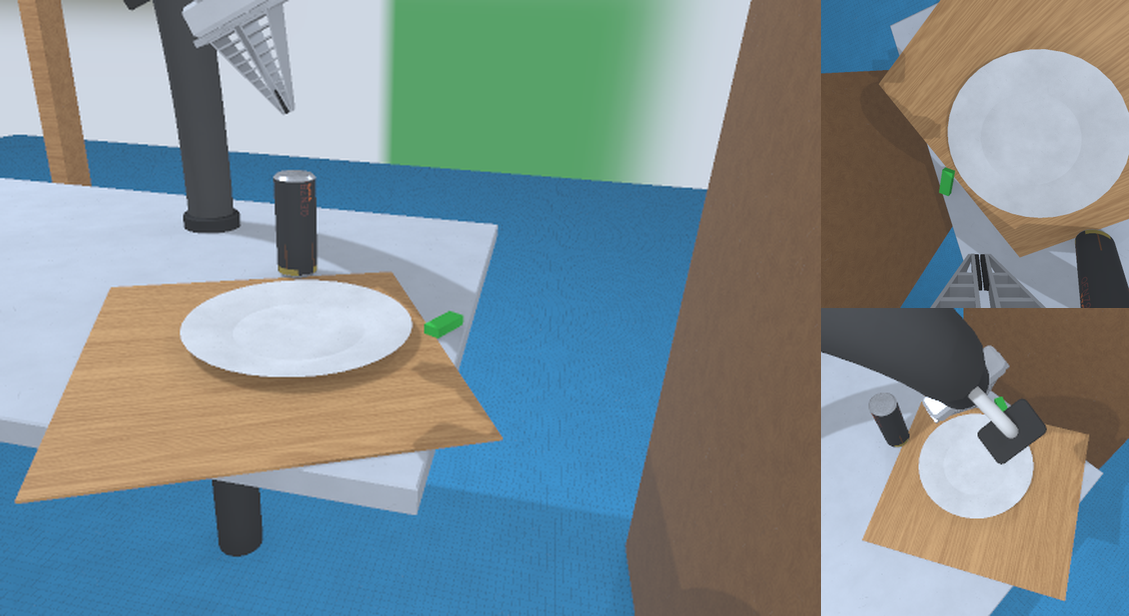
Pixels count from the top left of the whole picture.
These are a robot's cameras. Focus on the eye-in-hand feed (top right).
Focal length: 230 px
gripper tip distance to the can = 22.3 cm
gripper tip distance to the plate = 22.8 cm
